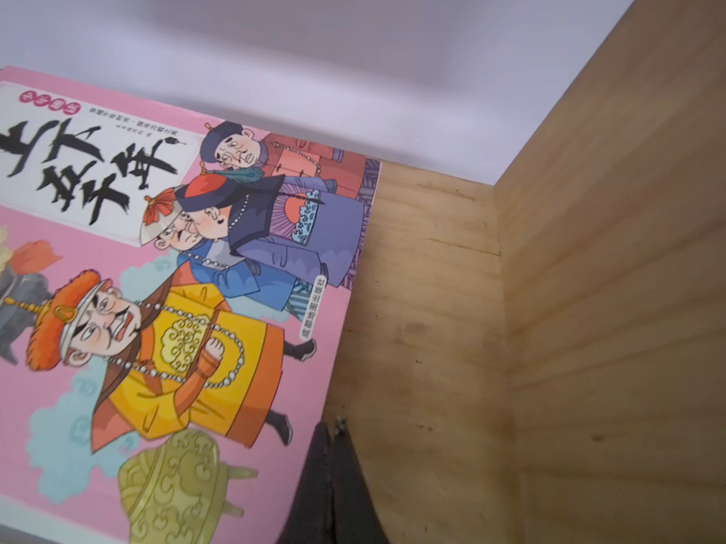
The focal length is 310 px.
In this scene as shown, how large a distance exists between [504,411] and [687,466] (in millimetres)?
70

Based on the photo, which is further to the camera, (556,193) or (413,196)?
(413,196)

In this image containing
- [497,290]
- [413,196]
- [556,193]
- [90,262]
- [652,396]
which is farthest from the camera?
[413,196]

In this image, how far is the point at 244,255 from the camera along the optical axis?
0.134 meters

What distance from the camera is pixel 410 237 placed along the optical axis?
187mm

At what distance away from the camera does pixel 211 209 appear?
141 mm

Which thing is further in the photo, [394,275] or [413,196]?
[413,196]

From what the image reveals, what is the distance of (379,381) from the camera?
14.5cm

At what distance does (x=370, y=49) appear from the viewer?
30.2 centimetres

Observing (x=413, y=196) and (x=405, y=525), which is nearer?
(x=405, y=525)

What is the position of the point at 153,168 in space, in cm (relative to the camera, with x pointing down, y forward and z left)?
(-5.0, 14.5, 10.8)

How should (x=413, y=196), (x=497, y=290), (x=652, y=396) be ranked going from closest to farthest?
1. (x=652, y=396)
2. (x=497, y=290)
3. (x=413, y=196)

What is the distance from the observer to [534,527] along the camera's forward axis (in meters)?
0.124

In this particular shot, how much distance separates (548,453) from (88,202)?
22.0 cm

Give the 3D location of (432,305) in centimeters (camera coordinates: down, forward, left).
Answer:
(1.6, 16.9, -3.6)

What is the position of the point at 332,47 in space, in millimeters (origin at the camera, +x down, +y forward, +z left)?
(-213, 304, 32)

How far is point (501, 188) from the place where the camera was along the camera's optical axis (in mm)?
209

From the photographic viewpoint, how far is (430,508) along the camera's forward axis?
0.127m

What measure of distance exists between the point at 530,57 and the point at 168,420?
1.222ft

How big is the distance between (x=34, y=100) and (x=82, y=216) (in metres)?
0.088

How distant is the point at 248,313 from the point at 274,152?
88mm

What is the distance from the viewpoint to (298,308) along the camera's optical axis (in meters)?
0.129

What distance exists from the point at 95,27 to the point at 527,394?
20.56 inches
